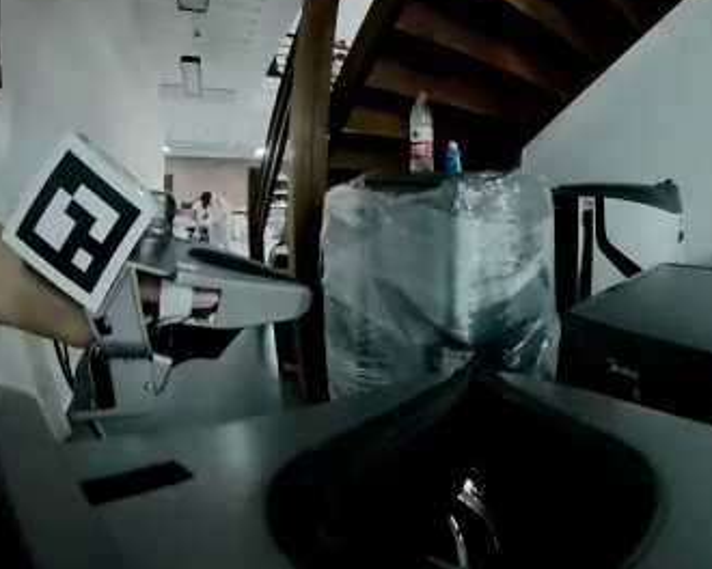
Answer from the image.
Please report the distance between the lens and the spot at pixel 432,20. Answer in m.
~0.937 meters.
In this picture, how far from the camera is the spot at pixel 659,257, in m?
~0.867 meters.
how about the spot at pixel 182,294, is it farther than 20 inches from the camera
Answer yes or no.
No.
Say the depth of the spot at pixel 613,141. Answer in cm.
~122.9 centimeters.
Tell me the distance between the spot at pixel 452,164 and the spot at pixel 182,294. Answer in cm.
~96.6 centimeters.
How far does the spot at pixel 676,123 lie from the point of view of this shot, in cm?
~90.9 centimeters.
